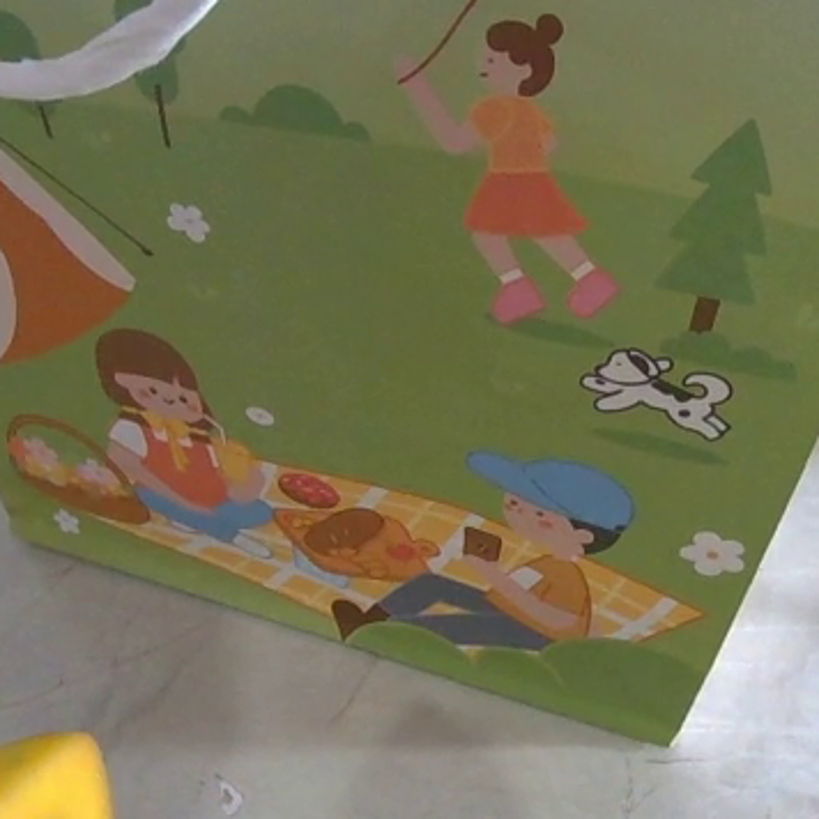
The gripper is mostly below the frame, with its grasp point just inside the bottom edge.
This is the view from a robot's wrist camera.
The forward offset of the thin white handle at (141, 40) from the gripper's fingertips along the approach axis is 3.0 inches.
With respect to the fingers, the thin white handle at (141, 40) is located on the left.
